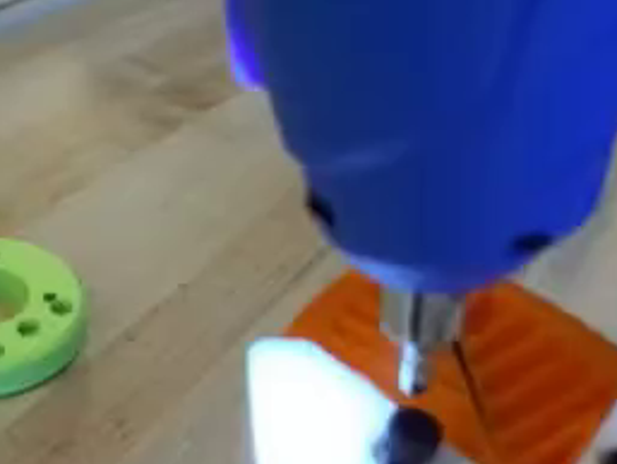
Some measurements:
### Between the spot at (99,39) and the spot at (51,313), which is further from where the shot was taken? Tell me briefly.
It's the spot at (99,39).

### Please compare the spot at (140,179) and the spot at (212,80) and say which is nearer to the camera. Tell me briefly.
The spot at (140,179) is the nearer one.

### What's the z-distance of the spot at (46,275) from the camera, in mm? Tell me briefly.
The depth is 391 mm.

### Next, the distance between the spot at (193,316) and the spot at (46,275). I need it in mm. Tell me briefly.
~72 mm

### which is nearer, the spot at (193,316) or the spot at (591,236)
Tell me briefly.
Looks like the spot at (193,316).

